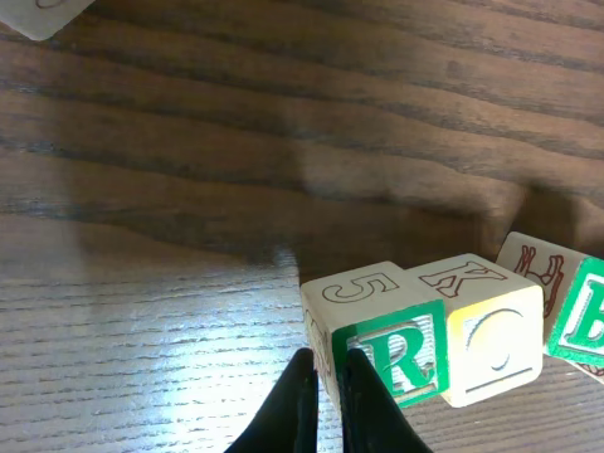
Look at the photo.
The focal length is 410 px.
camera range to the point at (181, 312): 0.114 meters
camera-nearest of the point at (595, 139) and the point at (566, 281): the point at (566, 281)
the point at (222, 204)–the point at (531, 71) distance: 0.104 meters
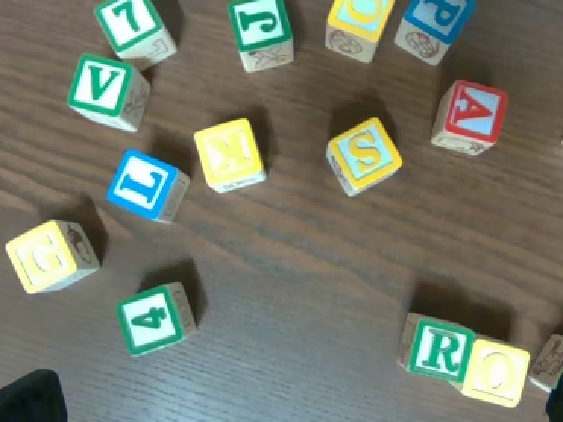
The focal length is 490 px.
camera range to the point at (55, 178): 0.297 meters
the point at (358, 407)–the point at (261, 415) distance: 0.055 meters
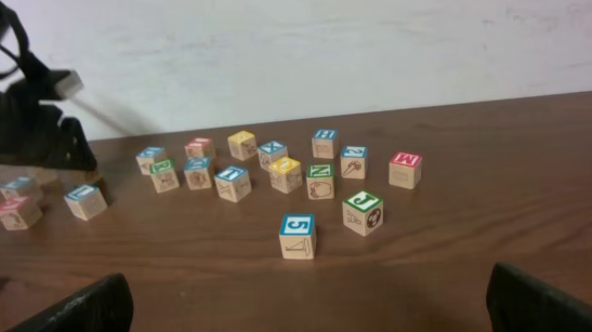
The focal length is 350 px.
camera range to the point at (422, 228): 0.346 meters
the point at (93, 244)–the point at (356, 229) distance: 0.286 meters
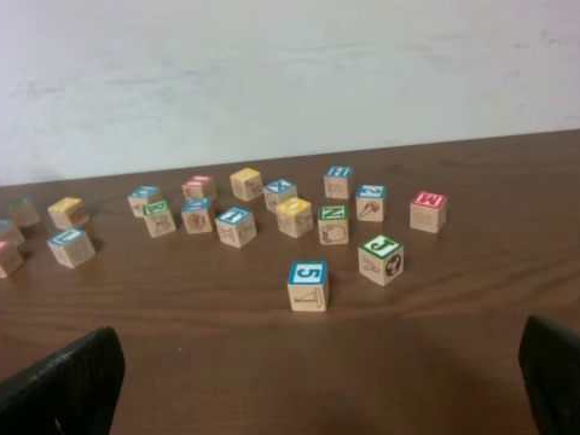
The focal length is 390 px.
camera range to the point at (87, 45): 0.552 meters
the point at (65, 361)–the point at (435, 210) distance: 0.366 meters
